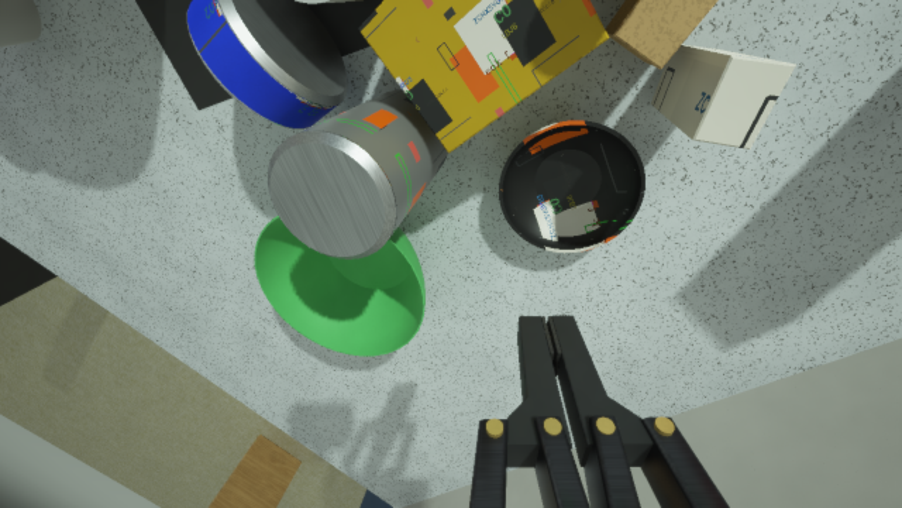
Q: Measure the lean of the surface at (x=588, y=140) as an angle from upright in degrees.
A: 50°
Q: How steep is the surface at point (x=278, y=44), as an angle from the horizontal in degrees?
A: 90°
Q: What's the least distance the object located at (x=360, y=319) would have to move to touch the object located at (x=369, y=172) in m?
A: 0.007 metres
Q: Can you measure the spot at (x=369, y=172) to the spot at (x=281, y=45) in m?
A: 0.101 metres
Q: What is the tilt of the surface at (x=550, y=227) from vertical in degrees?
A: 48°
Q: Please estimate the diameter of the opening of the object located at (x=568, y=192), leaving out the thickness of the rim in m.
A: 0.087 metres
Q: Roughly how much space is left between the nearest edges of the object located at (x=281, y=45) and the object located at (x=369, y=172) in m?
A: 0.008 metres
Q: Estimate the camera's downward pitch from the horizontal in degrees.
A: 56°
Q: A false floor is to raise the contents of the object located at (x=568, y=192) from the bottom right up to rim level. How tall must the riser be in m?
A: 0.021 metres
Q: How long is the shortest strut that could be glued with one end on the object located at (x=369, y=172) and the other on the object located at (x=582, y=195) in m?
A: 0.041 metres
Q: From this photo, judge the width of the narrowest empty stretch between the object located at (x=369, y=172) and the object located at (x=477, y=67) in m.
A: 0.010 metres
